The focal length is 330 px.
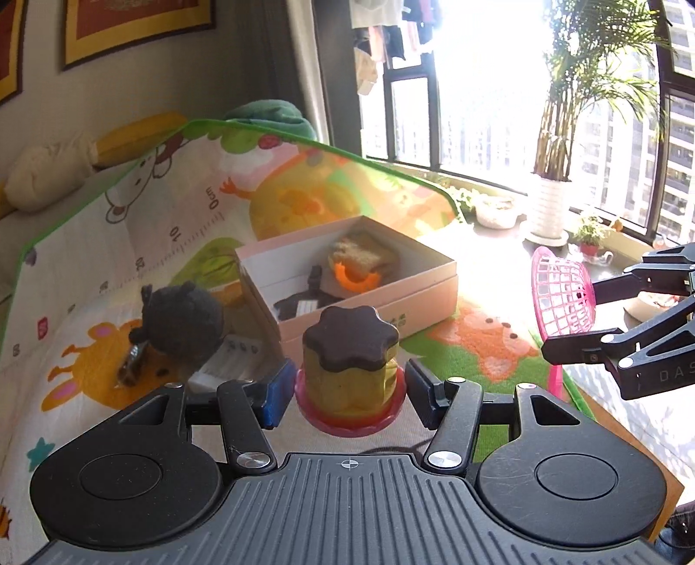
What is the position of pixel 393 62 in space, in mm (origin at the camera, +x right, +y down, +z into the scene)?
(451, -2251, 2679)

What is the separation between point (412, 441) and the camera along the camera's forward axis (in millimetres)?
226

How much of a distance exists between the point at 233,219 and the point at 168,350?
0.34m

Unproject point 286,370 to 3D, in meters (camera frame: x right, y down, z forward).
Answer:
(-0.024, 0.032, 0.120)

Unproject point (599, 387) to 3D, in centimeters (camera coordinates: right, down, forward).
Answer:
(24.1, 9.6, 23.2)

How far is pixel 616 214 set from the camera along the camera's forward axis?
151.8 cm

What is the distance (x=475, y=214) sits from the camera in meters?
2.16

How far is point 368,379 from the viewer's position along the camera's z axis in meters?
0.12

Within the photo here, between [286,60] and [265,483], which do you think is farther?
[286,60]

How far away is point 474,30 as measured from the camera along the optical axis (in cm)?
170.0

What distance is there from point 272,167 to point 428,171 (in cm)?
249.7

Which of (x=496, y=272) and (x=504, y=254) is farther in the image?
(x=504, y=254)

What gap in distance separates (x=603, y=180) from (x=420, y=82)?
1.84 metres

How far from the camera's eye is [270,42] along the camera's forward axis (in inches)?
31.63

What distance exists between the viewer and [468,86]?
2188 millimetres

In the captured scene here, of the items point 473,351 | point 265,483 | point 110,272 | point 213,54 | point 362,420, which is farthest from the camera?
point 213,54

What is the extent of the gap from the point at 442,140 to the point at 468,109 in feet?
1.36

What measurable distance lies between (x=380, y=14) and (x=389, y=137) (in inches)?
74.45

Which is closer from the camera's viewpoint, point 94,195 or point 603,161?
point 94,195

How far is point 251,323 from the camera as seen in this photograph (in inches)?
14.73

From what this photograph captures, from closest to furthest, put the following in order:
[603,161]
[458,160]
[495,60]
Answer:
[603,161]
[495,60]
[458,160]

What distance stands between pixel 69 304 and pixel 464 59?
9.466ft

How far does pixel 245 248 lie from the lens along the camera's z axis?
1.334 feet
